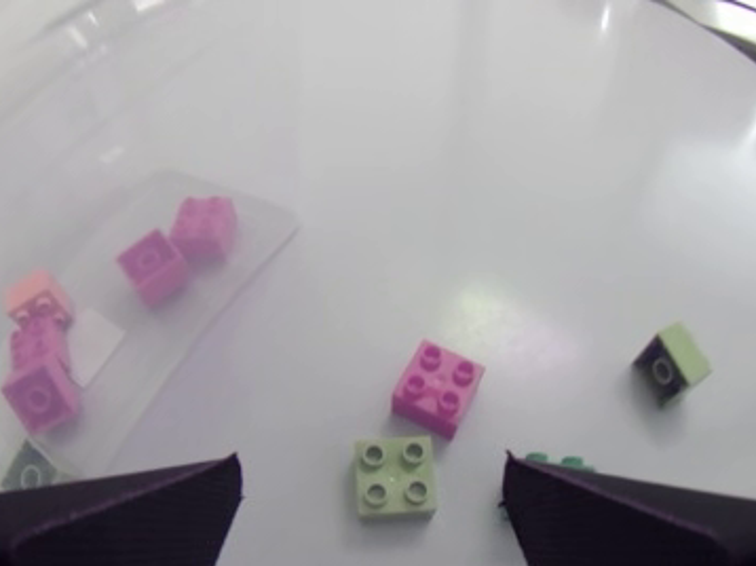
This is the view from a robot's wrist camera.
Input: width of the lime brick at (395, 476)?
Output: 31mm.
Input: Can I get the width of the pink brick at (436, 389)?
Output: 31mm.
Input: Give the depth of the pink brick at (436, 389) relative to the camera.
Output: 205mm.
